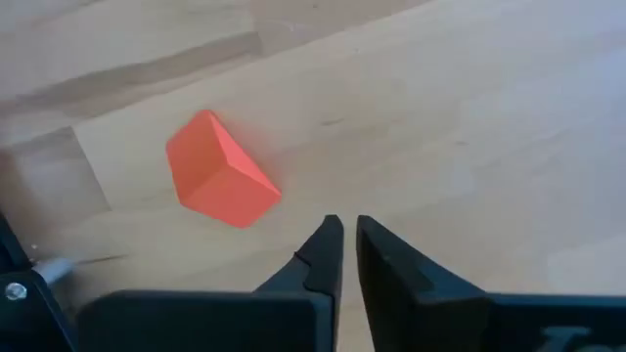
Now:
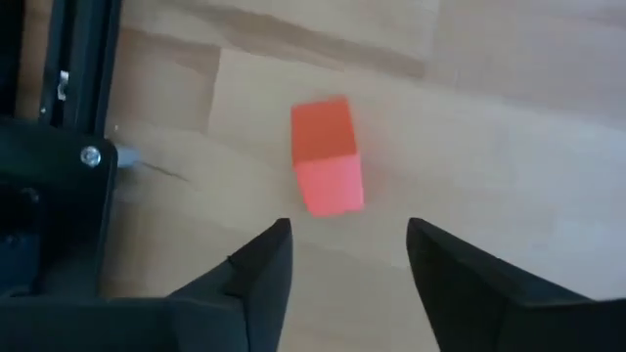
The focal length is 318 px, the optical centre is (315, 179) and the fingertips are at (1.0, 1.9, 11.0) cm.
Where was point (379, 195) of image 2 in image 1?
[288, 178]
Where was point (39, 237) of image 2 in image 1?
out of view
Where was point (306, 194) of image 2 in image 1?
[219, 217]
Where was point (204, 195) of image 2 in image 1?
[145, 259]
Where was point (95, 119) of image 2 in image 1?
[9, 253]
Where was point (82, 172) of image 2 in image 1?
[17, 310]
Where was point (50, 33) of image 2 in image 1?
out of view
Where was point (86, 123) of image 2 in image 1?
[3, 261]
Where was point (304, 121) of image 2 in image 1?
[179, 153]
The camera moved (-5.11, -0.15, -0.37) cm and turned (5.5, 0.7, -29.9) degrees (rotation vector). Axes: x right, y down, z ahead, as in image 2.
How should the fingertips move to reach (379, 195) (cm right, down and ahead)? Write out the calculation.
Match in image 1: (288, 178)
Lens distortion: small
With the camera's turn undone = (288, 178) rotated by (-5.5, -0.7, 29.9) degrees = (280, 193)
Shift in x = 280 - 379 = -99 px
Pixels from centre = 280 - 315 = -35 px
Depth = (focal length * move right - pixels from centre * move ahead) / shift = (318 * (-5.11) - (-35) * (-0.37)) / (-99) = (-1624.98 - 12.95) / (-99) = -1637.93 / (-99) = 16.5 cm
Right of the camera = (x - centre x) * depth / focal length = (379 - 315) * 16.5 / 318 = 3.3 cm
Down from the camera = (y - centre y) * depth / focal length = (195 - 179) * 16.5 / 318 = 0.8 cm
From the fingertips = (right, down, depth) - fingertips = (3.3, 0.8, 16.5) - (1.0, 1.9, 11.0) = (2.3, -1.1, 5.5) cm
Between the fingers? no
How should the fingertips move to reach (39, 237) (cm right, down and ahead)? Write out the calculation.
Match in image 1: out of view, so can't triangulate
Depth: about 15.9 cm
Right of the camera: about -14.0 cm
Down from the camera: about 2.9 cm
From the fingertips = (right, down, depth) - fingertips = (-14.0, 2.9, 15.9) - (1.0, 1.9, 11.0) = (-15.0, 1.0, 4.9) cm
Between the fingers? no
